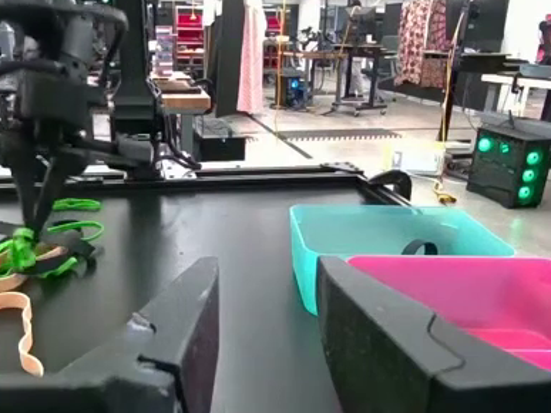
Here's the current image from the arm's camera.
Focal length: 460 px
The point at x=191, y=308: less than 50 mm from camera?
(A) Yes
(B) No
B
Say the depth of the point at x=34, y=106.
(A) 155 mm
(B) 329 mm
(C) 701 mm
B
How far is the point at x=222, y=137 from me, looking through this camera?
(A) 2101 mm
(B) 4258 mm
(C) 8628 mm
A
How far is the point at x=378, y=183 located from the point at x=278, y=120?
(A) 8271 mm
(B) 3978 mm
B
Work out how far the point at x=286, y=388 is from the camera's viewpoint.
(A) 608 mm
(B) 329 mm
B
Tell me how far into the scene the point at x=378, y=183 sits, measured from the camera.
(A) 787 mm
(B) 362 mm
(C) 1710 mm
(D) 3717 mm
A
